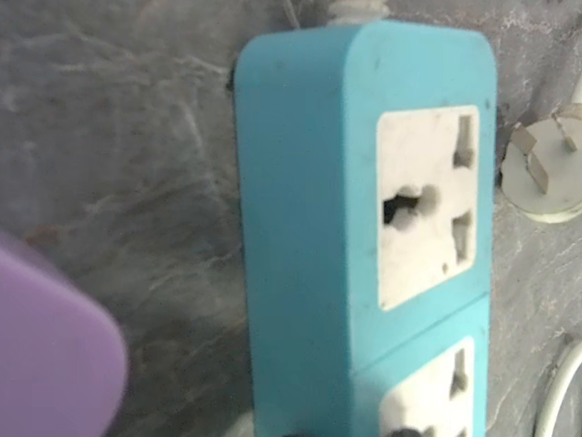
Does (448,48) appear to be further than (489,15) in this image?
No

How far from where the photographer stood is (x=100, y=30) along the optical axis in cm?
8.0

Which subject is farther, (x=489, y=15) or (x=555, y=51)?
(x=555, y=51)

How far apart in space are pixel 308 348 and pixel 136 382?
3.2cm

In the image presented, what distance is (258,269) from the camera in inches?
3.82

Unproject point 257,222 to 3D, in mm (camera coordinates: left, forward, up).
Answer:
(6, 94, 0)

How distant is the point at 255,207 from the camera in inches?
3.69

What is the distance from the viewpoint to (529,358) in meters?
0.210

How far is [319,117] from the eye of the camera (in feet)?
0.254

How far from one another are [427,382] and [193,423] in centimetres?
4.8

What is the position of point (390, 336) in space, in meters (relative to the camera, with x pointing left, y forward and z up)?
(-0.019, 0.089, -0.020)

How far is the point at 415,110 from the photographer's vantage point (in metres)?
0.084

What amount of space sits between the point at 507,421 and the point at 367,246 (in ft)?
0.545

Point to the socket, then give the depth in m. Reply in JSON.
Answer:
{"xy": [437, 419], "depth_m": 0.103}

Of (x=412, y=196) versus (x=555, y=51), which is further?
(x=555, y=51)

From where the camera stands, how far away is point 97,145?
0.270 feet

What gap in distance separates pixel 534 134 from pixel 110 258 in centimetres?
14.1

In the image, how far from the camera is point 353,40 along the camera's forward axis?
0.241 feet
